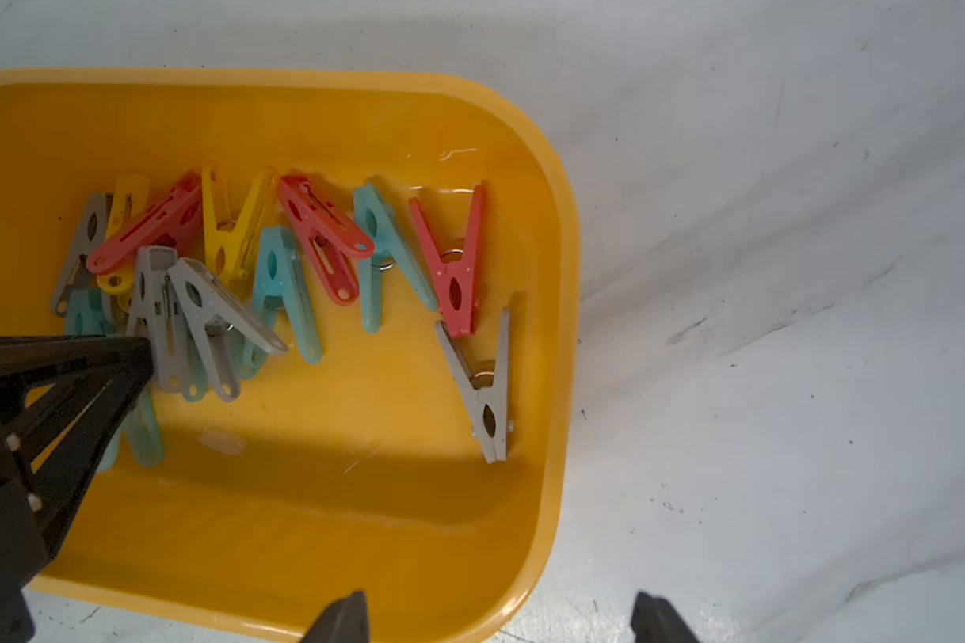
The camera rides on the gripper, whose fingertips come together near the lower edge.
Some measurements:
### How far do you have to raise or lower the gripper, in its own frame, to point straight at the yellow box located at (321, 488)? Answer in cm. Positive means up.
-7.3

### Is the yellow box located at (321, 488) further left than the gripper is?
Yes

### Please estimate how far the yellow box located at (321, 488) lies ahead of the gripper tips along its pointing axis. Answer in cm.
11.3

